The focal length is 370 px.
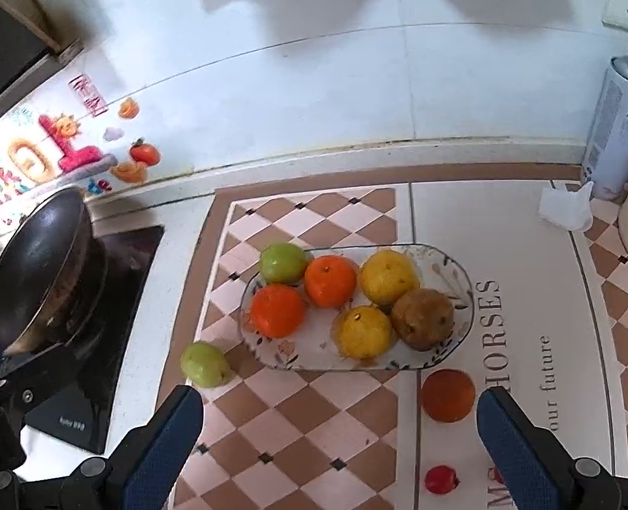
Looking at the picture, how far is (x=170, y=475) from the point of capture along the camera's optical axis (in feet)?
0.273

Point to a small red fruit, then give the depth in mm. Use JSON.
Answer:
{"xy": [441, 480], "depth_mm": 283}

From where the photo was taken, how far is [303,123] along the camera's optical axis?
514mm

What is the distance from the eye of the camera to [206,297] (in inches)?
19.86

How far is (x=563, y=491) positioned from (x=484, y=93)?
19.44 inches

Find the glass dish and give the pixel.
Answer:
(459, 298)

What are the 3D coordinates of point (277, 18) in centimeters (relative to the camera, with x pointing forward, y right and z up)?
(37.6, -4.8, 28.4)

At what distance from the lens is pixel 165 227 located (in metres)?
0.617

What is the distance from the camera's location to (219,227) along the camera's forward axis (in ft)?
1.893

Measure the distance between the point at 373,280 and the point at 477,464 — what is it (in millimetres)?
223

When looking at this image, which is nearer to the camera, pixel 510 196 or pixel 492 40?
pixel 492 40

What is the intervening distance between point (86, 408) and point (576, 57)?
2.784 ft

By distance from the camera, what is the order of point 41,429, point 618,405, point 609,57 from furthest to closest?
point 41,429 → point 609,57 → point 618,405

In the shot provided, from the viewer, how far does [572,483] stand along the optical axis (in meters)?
0.055

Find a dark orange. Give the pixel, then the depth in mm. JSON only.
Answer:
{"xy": [449, 396], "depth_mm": 308}

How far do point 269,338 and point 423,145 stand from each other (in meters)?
0.347

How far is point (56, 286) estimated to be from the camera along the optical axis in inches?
15.62

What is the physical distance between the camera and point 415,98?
45.6 centimetres

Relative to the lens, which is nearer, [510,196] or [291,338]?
[291,338]

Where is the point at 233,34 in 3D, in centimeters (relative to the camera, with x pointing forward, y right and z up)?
(39.6, -10.5, 27.7)

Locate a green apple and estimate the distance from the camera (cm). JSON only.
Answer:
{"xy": [205, 365], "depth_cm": 39.1}
